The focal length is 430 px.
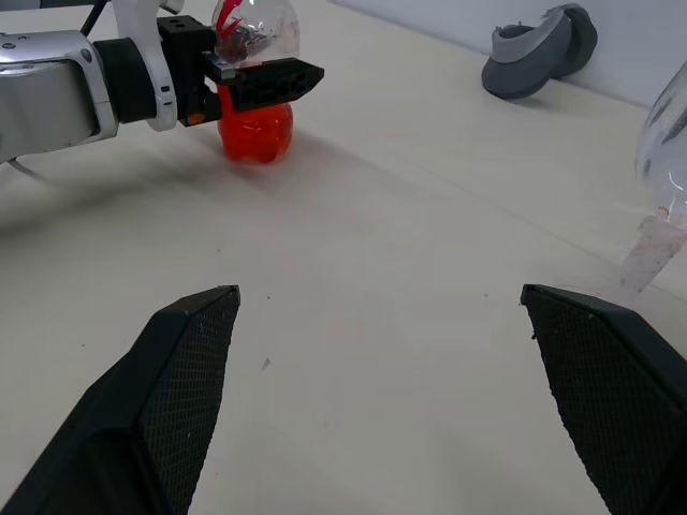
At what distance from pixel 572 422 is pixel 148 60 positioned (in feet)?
0.953

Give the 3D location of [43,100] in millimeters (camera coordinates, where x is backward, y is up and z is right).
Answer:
(-234, 91, -170)

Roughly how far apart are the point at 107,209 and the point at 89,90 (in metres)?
0.073

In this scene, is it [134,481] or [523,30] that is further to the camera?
[523,30]

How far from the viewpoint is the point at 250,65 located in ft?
0.916

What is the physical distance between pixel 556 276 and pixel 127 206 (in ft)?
0.940

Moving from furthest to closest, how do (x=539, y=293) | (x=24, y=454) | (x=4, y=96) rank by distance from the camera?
(x=4, y=96) > (x=24, y=454) > (x=539, y=293)

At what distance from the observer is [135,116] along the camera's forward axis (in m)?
0.276

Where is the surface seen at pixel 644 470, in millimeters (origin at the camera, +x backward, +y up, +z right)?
(-63, -32, 45)

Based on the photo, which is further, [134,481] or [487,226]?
[487,226]

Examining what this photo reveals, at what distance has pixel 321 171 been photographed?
0.340m

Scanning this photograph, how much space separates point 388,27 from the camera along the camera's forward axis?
669 millimetres

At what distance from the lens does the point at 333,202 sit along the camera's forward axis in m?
0.311

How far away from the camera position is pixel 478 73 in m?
0.554

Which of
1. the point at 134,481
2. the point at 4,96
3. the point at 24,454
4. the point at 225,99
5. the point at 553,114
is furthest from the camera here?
the point at 553,114

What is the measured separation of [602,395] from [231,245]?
228mm

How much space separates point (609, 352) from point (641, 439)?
1.4 cm

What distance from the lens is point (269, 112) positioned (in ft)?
1.034

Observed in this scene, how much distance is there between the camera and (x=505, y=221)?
0.316 meters

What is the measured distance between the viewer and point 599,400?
0.073 meters

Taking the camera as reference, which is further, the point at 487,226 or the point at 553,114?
the point at 553,114

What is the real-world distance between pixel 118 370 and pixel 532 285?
3.48 inches

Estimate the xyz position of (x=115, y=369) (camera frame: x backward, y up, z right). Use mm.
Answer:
(-64, -17, -35)
